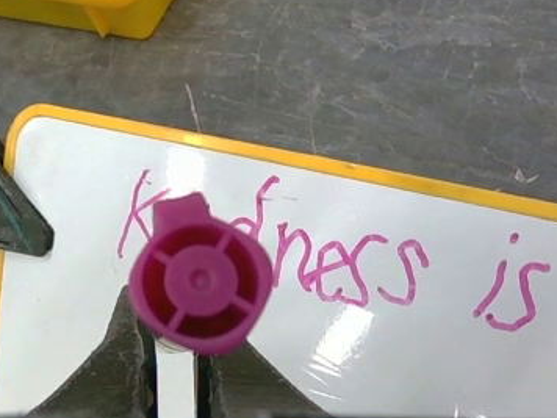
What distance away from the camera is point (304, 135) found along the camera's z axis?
424 mm

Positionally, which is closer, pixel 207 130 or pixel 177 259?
pixel 177 259

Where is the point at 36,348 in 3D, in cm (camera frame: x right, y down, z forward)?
(-11.7, 6.7, 28.1)

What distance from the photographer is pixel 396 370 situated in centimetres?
23.3

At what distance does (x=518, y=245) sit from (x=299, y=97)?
9.81 inches

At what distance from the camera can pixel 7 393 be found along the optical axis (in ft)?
0.947

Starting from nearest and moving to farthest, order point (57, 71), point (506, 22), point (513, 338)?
point (513, 338) → point (506, 22) → point (57, 71)

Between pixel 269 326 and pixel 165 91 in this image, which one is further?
pixel 165 91

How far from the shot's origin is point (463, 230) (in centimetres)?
22.4

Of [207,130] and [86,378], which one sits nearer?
[86,378]

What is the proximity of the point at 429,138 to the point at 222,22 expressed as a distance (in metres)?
0.195

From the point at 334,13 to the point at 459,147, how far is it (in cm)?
15.1

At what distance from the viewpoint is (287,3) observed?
0.490m

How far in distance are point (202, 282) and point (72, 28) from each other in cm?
51.1

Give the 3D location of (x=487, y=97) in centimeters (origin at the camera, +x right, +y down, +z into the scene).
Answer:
(13.0, -7.0, 41.2)

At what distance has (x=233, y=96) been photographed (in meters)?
0.454

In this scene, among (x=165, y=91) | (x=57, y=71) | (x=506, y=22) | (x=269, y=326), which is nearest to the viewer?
(x=269, y=326)

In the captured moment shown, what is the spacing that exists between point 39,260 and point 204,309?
225 millimetres

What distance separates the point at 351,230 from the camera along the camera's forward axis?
23.6cm

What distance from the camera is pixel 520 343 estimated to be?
22.0cm

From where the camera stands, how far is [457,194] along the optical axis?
0.730 feet

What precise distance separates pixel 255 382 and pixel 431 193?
0.152m

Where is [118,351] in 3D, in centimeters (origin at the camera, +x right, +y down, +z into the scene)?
(-2.7, 2.4, 10.1)
